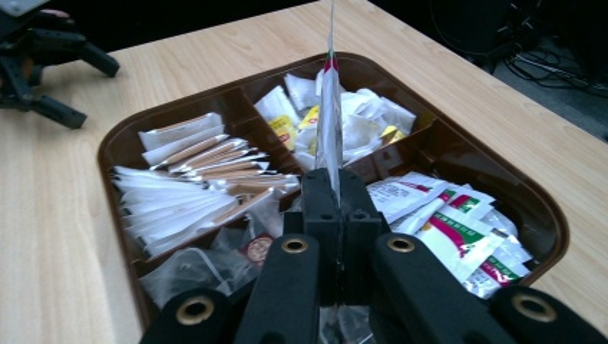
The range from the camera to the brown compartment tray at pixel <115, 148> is 9.4 inches.
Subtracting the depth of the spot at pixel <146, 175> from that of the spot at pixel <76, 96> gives 5.0 inches.
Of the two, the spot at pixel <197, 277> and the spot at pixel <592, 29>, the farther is the spot at pixel <592, 29>.
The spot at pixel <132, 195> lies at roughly 8.5 inches from the camera.
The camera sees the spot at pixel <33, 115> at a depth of 13.5 inches.
